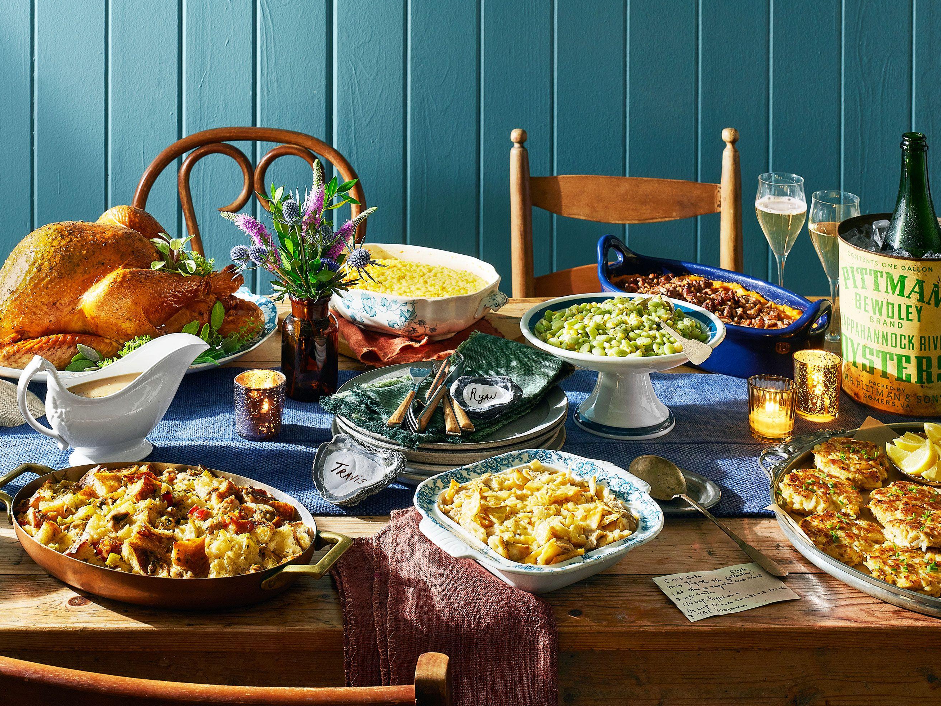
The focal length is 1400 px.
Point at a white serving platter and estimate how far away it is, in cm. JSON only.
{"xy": [192, 368], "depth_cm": 174.9}
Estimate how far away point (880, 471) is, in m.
1.428
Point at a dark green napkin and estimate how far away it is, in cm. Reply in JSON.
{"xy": [475, 363], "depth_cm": 165.5}
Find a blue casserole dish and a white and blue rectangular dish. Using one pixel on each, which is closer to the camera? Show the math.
Blue casserole dish: at (739, 338), depth ≈ 174.7 cm
White and blue rectangular dish: at (534, 572), depth ≈ 125.1 cm
Depths: 125.1 < 174.7
Closer: white and blue rectangular dish
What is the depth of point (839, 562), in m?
1.293
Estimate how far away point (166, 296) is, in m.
1.769
